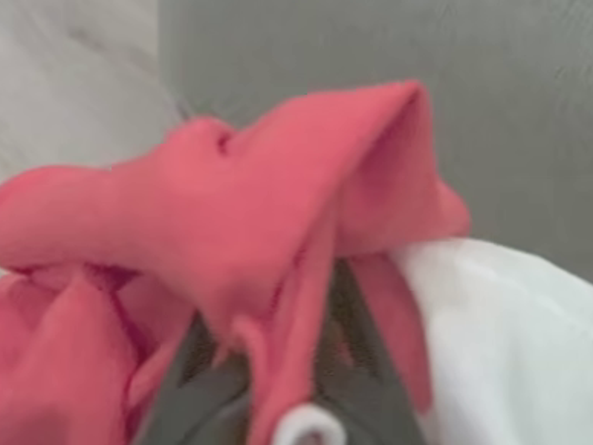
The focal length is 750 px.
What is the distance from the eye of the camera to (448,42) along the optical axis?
36.9cm

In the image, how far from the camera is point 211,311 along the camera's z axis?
88mm

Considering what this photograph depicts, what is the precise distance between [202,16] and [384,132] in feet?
1.359

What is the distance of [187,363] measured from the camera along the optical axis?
88mm

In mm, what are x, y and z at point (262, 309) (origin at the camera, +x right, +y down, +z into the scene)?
(-4, 10, 87)

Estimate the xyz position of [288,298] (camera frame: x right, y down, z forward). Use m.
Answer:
(-0.001, 0.009, 0.087)

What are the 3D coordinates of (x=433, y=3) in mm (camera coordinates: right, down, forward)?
(68, -109, 367)

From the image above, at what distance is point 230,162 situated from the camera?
3.75 inches

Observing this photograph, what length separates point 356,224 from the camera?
0.328ft

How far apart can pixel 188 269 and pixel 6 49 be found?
0.719 metres

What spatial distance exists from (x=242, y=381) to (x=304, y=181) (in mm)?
25

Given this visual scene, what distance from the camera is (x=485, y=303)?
10.3cm

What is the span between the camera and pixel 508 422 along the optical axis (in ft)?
0.300

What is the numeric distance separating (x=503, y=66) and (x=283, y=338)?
0.990 feet

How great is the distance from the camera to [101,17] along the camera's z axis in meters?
0.780

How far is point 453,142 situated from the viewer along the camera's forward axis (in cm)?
39.2

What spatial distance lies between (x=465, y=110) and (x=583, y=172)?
6.5 centimetres
